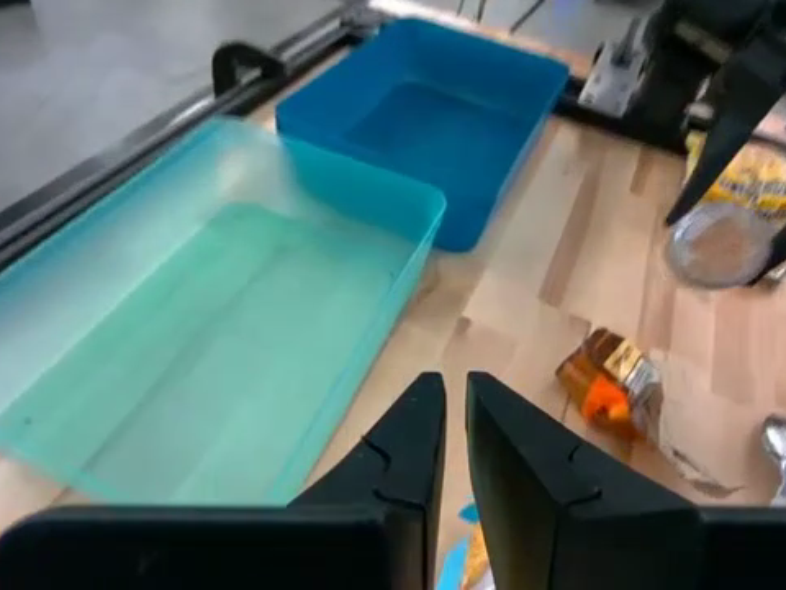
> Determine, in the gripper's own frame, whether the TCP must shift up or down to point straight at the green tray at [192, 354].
down
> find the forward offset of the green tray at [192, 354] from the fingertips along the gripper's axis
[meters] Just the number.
0.201
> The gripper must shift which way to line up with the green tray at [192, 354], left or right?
left
